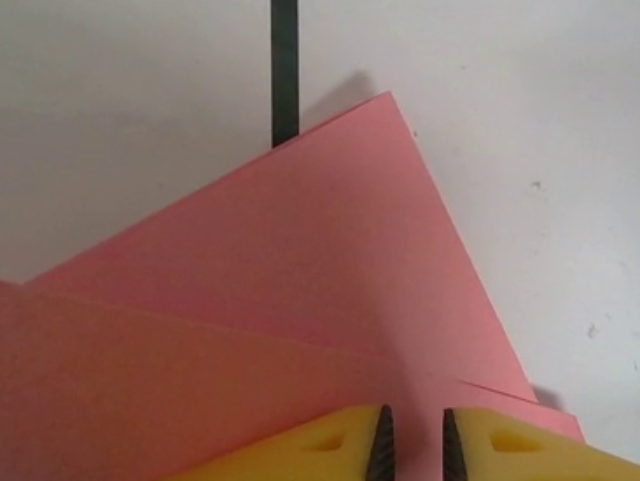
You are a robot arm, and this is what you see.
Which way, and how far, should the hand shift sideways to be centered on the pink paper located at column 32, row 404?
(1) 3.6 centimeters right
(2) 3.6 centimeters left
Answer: (2)
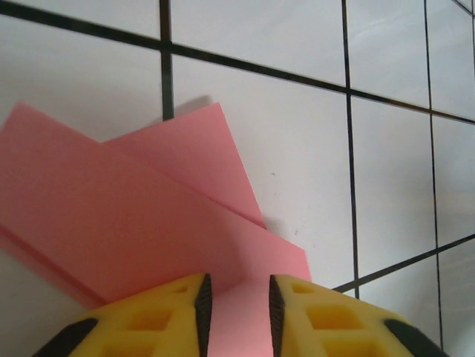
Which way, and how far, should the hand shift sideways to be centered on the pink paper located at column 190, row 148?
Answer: 1.7 centimeters left
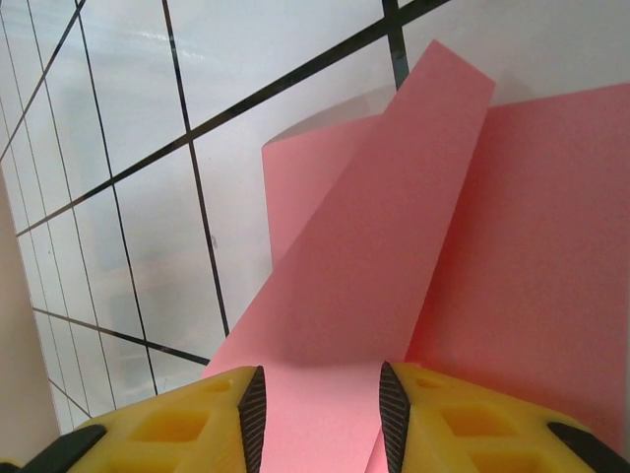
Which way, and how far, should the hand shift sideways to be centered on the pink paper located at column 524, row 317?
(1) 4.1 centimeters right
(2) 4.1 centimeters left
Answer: (1)
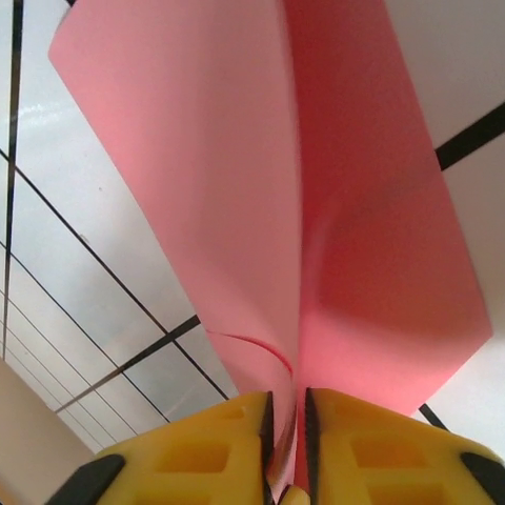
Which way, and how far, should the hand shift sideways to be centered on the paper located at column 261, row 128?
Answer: 0.6 centimeters left
